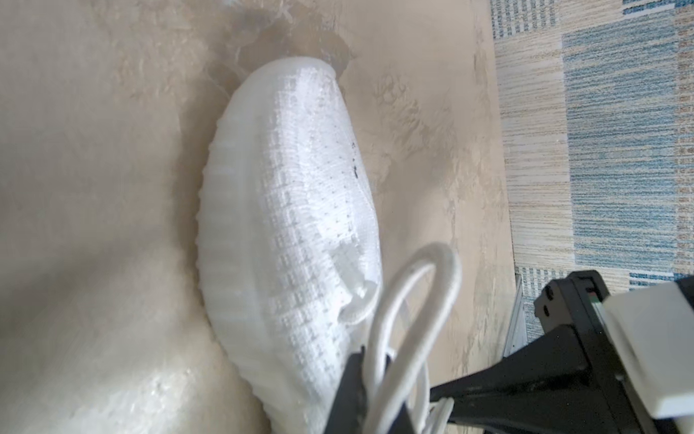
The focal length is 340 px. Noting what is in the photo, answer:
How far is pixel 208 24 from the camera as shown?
0.127 m

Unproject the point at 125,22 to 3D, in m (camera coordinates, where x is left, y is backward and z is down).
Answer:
(0.068, -0.105, -0.057)

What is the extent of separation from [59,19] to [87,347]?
3.34 inches

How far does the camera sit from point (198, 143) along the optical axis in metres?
0.126

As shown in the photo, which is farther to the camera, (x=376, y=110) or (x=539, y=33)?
(x=539, y=33)

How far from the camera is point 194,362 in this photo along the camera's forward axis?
0.130 metres

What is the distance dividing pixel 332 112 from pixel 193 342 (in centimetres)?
9.7

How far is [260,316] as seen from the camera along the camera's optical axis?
0.392ft

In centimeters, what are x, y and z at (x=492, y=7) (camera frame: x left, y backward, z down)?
(-26.4, -56.4, -35.5)

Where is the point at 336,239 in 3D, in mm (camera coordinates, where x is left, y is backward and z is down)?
(4, -135, 7)

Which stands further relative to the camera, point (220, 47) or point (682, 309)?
point (220, 47)

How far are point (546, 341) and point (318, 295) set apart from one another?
13.0 cm

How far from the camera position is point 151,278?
0.117 meters

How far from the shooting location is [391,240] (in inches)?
9.68

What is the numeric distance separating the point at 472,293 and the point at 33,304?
397 millimetres

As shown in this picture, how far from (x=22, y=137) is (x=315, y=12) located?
0.443ft

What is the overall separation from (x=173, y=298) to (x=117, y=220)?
0.100 feet

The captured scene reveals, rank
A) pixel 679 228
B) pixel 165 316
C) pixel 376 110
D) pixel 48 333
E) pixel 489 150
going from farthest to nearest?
pixel 679 228, pixel 489 150, pixel 376 110, pixel 165 316, pixel 48 333

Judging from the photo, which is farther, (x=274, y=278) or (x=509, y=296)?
(x=509, y=296)

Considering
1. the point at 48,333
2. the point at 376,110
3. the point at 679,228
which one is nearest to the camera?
the point at 48,333

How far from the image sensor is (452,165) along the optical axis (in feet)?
1.163

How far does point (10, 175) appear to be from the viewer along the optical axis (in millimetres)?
89

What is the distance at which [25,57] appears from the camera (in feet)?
0.290
